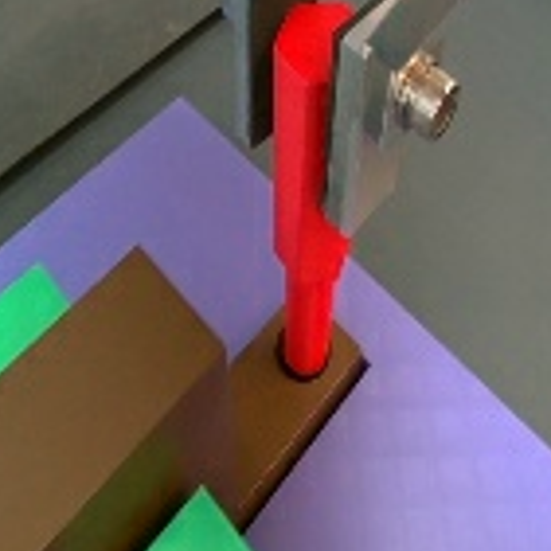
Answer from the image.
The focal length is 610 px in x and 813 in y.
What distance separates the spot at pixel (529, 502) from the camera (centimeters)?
19.8
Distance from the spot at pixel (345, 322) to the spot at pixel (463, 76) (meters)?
0.204
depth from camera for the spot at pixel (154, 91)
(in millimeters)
369
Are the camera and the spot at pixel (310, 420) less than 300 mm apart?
Yes.
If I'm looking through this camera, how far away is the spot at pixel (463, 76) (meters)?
0.378
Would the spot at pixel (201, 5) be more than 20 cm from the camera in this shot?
Yes.
